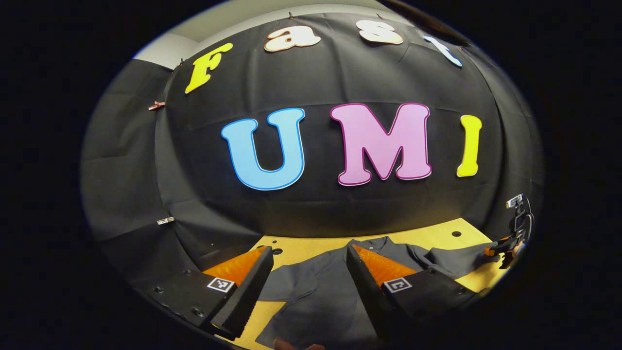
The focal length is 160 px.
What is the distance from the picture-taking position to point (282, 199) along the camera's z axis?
1.971 feet

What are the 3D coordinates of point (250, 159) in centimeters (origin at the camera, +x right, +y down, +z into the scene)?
(-22.2, -8.1, 54.5)

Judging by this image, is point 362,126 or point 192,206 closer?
point 362,126

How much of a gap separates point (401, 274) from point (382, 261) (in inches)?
1.12

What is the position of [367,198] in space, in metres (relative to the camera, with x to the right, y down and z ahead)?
(0.209, 0.083, 0.544)

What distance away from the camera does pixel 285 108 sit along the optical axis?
47.3 cm

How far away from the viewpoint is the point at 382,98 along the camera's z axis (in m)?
0.414

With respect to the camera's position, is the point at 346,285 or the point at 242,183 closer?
the point at 346,285

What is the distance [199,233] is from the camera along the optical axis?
63.3 centimetres

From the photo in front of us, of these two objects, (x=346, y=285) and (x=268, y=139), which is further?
(x=268, y=139)

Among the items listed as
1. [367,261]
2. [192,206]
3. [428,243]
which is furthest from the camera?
[192,206]

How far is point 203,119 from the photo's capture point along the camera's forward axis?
51.1 cm

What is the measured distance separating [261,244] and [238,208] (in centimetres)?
23.9

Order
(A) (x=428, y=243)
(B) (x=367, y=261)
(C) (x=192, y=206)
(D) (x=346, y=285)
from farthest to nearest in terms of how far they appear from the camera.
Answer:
1. (C) (x=192, y=206)
2. (A) (x=428, y=243)
3. (D) (x=346, y=285)
4. (B) (x=367, y=261)

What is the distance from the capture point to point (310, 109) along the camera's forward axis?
467 mm

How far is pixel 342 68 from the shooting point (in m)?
0.403

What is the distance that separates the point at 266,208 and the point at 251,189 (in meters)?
0.119

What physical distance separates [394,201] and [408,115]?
1.189ft

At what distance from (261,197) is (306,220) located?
0.220m

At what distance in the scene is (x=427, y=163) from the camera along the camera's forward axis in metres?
0.441

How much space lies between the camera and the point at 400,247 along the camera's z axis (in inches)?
19.36

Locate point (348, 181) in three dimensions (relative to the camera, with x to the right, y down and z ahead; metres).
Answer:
(0.130, 0.013, 0.526)

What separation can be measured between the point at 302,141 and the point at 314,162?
0.088 m
